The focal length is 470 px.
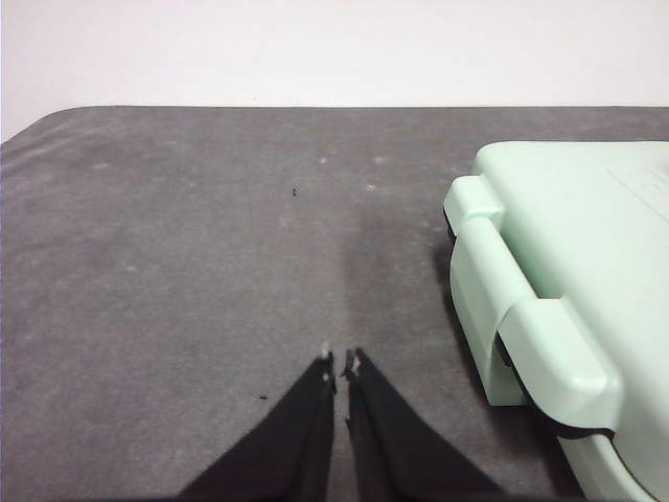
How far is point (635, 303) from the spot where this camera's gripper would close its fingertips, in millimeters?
132

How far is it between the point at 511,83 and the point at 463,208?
482 mm

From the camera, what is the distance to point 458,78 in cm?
67.2

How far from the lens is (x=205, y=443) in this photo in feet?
0.766

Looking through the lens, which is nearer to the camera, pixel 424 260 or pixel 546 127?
pixel 424 260

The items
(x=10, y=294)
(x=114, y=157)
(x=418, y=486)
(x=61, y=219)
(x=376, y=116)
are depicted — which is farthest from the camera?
(x=376, y=116)

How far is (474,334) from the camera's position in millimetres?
260

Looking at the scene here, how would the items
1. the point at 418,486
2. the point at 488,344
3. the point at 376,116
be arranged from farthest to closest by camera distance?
the point at 376,116 > the point at 488,344 > the point at 418,486

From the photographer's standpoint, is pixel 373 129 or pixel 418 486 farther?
pixel 373 129

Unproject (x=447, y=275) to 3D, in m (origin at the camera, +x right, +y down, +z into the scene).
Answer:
(0.078, 0.018, 0.351)

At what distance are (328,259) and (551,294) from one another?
18.4cm

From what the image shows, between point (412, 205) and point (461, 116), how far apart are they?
28.3cm

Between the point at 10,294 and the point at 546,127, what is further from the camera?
the point at 546,127

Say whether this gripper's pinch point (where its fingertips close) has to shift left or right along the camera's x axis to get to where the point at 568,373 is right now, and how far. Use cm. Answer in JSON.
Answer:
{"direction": "right", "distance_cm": 8.1}

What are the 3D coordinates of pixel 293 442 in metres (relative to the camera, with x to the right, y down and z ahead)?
(-0.008, 0.032, 0.079)

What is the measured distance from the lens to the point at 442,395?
0.847ft

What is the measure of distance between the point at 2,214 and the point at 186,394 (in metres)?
0.286

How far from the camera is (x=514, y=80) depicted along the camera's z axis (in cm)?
67.7

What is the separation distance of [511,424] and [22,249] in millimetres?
370

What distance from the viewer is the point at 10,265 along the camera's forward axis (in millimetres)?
354

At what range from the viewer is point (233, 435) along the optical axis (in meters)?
0.237

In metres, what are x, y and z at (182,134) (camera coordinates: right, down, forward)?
(-0.198, -0.145, 0.589)

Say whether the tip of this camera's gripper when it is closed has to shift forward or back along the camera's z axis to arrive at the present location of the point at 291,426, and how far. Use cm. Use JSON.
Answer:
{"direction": "back", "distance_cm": 3.9}

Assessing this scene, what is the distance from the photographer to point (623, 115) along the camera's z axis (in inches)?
26.47

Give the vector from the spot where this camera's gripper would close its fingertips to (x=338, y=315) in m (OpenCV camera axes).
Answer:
(-0.004, 0.012, 0.189)

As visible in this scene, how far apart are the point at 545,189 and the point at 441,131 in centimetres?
35.7

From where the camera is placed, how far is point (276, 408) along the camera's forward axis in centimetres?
9.1
